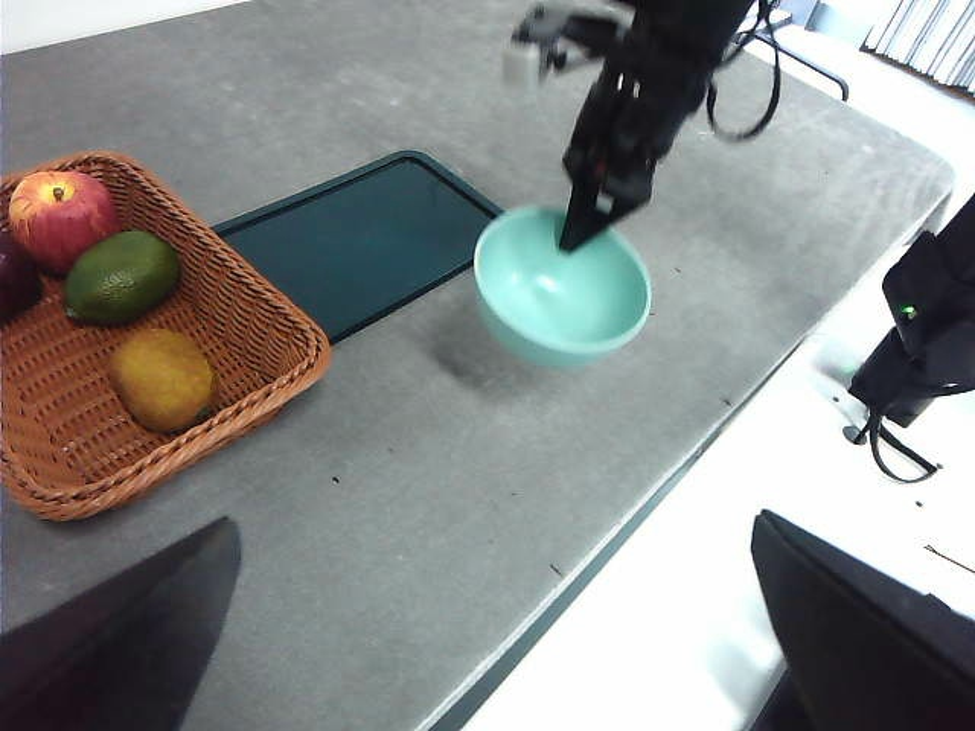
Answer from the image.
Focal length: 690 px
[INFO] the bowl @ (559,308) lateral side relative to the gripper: Right
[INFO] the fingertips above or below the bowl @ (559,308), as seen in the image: Below
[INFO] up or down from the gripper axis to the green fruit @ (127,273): Down
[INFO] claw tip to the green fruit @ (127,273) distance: 0.449m
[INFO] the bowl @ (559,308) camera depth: 0.539m
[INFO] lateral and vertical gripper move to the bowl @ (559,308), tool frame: 0.046m right, 0.075m down
